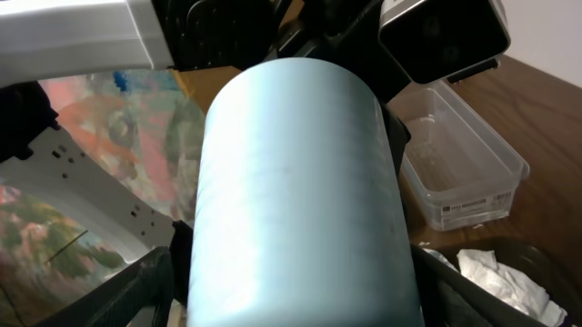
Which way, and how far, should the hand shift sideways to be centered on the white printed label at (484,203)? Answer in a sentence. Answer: Lining my fingers up with the white printed label at (484,203) takes a sideways move of 26.6 cm to the right.
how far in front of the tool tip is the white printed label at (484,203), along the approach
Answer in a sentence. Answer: To be level with the white printed label at (484,203), the gripper must still advance 27.1 cm.
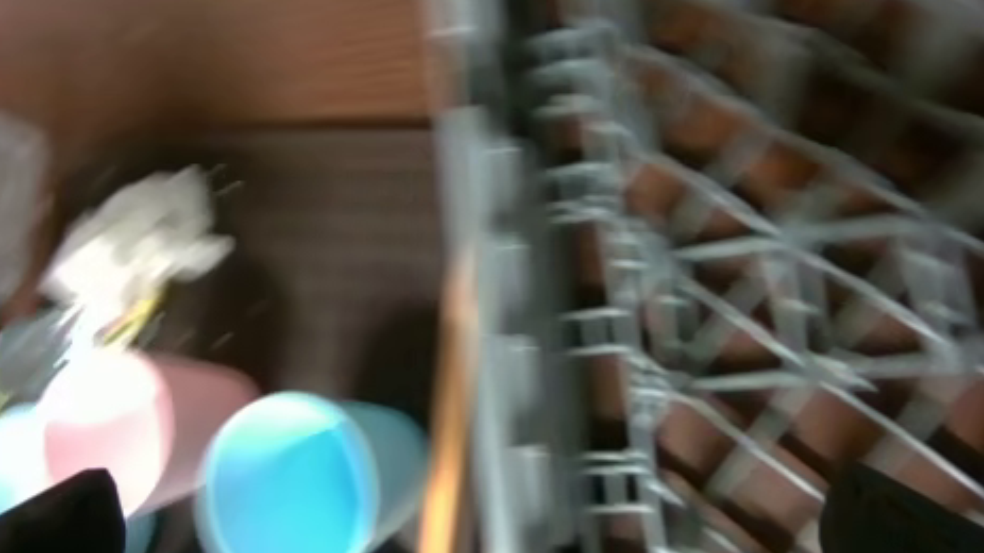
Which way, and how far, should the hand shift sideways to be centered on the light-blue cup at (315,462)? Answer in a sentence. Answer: Lining my fingers up with the light-blue cup at (315,462) takes a sideways move of 7.5 cm to the left.
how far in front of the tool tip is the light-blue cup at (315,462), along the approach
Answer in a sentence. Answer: To be level with the light-blue cup at (315,462), the gripper must still advance 18.6 cm.
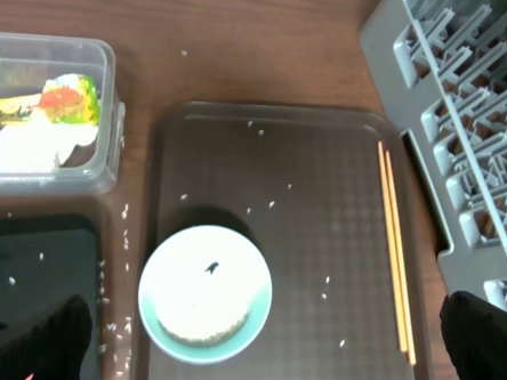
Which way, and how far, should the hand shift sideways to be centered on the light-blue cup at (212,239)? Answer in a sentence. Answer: Lining my fingers up with the light-blue cup takes a sideways move of 5.4 cm to the left.
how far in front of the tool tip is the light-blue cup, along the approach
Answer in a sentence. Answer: To be level with the light-blue cup, the gripper must still advance 23.3 cm.
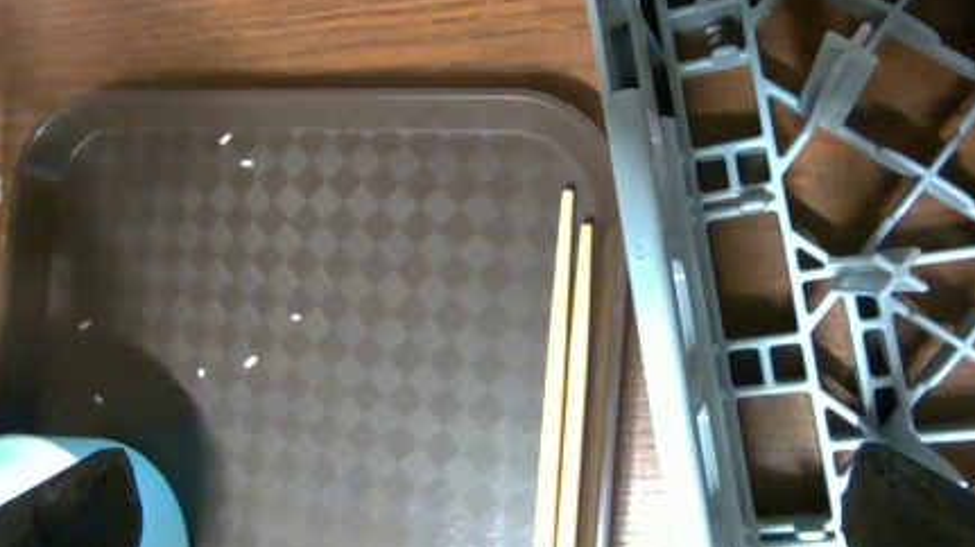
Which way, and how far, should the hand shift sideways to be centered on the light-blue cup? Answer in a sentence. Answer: Lining my fingers up with the light-blue cup takes a sideways move of 20.6 cm to the left.
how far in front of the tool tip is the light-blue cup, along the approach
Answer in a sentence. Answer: To be level with the light-blue cup, the gripper must still advance 16.6 cm.
